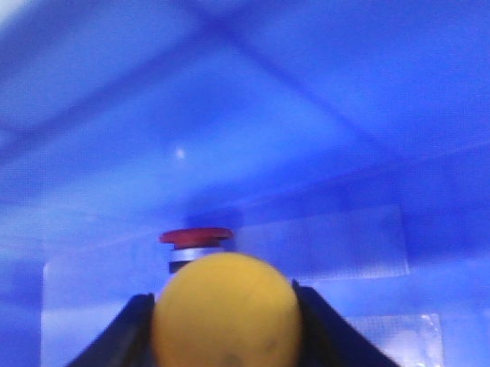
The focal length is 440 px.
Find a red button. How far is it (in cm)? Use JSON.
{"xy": [195, 238], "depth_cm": 21.2}
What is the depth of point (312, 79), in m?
0.118
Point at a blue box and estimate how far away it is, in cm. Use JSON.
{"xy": [334, 117], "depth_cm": 14.2}
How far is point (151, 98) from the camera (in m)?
0.121
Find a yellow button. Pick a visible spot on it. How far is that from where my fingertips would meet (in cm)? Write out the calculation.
Where the fingertips would meet: pixel (226, 323), depth ≈ 11.7 cm
Yellow button: pixel (227, 334), depth ≈ 10.1 cm
Ahead = object depth − fingertip depth = 10.1 − 11.7 = -1.6 cm
Right of the fingertips ≈ 0.0 cm
Down from the fingertips ≈ -0.2 cm
Distance = √(ahead² + right² + down²) = √((-1.6)² + 0.0² + (-0.2)²) = 1.6 cm
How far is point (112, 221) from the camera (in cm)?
24.6
